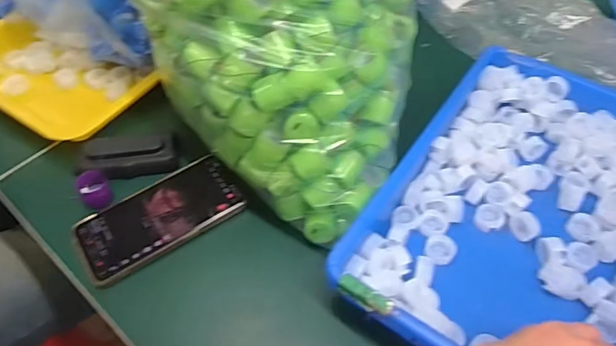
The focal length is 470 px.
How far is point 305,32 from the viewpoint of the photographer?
0.386 m

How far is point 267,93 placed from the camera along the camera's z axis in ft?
1.275

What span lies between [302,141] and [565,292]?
274 millimetres

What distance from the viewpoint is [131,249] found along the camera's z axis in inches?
17.84

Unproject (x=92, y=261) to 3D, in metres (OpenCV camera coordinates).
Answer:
(-0.203, 0.084, 0.444)

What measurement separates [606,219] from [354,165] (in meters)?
0.259

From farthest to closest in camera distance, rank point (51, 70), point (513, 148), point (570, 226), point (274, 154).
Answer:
1. point (51, 70)
2. point (513, 148)
3. point (570, 226)
4. point (274, 154)

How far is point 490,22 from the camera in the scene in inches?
26.15

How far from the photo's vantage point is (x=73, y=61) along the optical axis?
0.603 m

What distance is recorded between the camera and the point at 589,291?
16.71 inches

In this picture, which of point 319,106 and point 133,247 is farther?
point 133,247

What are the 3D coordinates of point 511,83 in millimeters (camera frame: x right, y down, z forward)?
(236, -104, 546)

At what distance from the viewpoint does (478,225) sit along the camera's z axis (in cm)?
47.7

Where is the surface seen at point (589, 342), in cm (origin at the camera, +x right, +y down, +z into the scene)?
(18.4, 11.1, 31.3)

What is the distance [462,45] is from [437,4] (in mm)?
105

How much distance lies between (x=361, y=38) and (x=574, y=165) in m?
0.278

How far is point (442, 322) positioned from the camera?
1.313 ft

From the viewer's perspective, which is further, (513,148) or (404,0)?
(513,148)

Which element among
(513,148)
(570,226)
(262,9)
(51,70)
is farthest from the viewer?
(51,70)

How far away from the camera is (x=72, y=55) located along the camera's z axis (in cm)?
59.7

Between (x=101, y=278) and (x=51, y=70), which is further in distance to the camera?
(x=51, y=70)

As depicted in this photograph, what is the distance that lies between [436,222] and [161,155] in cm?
29.7

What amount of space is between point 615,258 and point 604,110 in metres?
0.179
